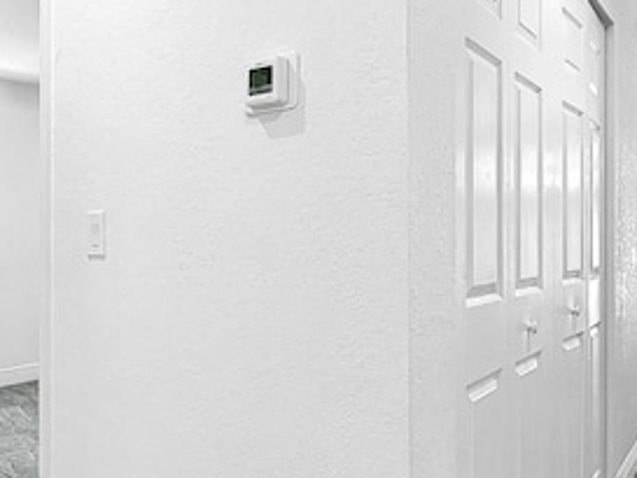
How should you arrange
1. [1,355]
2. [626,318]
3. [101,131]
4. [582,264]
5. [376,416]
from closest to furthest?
[376,416] → [101,131] → [582,264] → [626,318] → [1,355]

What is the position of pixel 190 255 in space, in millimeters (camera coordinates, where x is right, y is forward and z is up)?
(-311, 1604, -39)

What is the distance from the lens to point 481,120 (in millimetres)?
1592

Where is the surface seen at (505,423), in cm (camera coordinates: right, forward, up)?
(49, 175, -48)

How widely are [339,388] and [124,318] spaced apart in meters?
0.71

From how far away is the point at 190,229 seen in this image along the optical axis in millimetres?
1604

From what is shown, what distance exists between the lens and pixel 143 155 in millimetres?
1718

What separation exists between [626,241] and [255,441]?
7.35ft

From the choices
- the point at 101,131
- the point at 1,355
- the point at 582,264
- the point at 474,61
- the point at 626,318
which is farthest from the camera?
the point at 1,355

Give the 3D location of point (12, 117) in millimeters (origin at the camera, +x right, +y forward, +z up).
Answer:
(-2456, 5305, 976)

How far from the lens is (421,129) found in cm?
127

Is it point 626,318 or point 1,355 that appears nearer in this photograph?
point 626,318

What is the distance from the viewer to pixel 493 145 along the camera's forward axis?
167 cm

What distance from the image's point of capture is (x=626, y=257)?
9.95ft

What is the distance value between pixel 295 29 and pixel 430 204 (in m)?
0.47

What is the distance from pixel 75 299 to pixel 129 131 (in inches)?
20.4

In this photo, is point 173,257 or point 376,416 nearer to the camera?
point 376,416

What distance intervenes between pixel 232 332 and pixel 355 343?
339mm

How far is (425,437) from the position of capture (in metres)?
1.29

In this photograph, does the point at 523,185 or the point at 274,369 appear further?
the point at 523,185

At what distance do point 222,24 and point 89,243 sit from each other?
0.74m

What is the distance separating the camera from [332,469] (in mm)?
1341

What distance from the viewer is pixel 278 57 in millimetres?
1403
